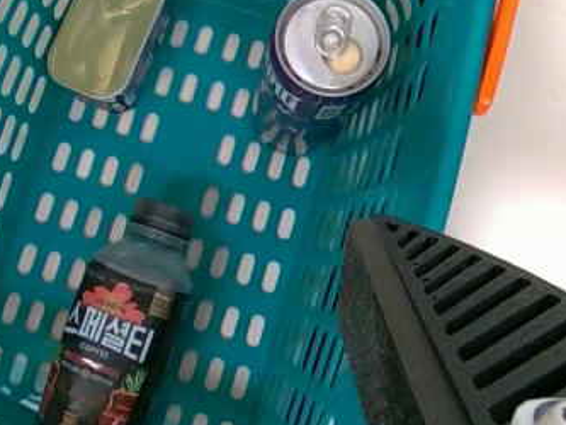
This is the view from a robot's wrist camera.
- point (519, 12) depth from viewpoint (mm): 340
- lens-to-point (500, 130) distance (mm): 334
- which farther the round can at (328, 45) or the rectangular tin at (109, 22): rectangular tin
